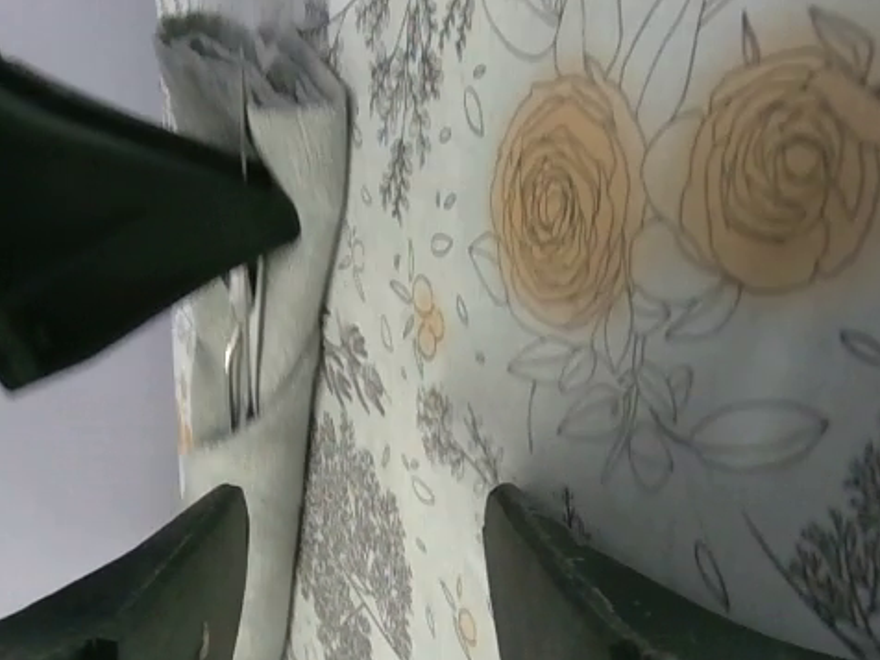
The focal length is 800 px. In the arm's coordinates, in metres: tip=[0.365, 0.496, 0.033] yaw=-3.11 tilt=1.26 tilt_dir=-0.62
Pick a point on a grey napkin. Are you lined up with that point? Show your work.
Grey napkin: pixel (213, 52)
Going straight down, the gripper lands at: (485, 484)
Offset right in the image ≈ -0.117 m
Offset up in the image ≈ 0.097 m
Image right, in the arm's axes = (cos(yaw), sin(yaw)) = (cos(-3.11), sin(-3.11)) = (-1.000, -0.032)
Image up, in the arm's axes = (-sin(yaw), cos(yaw)) = (0.032, -1.000)
Move = offset right × image right + offset up × image up = -0.117 × (-1.000, -0.032) + 0.097 × (0.032, -1.000) = (0.120, -0.093) m
Goal = tip + move = (0.365, 0.496) + (0.120, -0.093) = (0.485, 0.403) m
Distance to move = √(0.120² + (-0.093)²) = 0.152 m
Lined up (within 0.02 m)? 0.152 ≥ 0.02, so no
